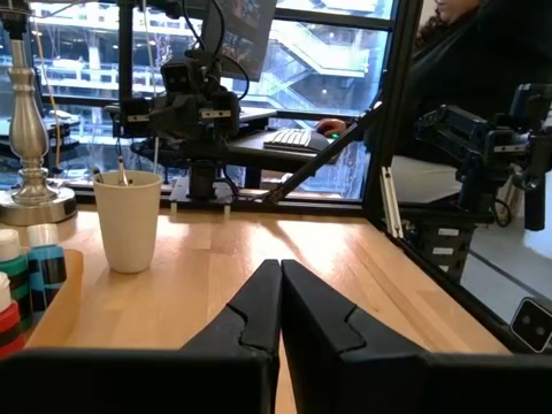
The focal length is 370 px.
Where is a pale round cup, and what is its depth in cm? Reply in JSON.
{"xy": [128, 205], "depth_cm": 45.2}
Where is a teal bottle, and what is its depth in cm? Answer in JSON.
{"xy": [5, 258], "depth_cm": 33.8}
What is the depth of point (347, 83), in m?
3.46
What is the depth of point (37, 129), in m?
0.62
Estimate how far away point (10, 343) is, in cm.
27.3
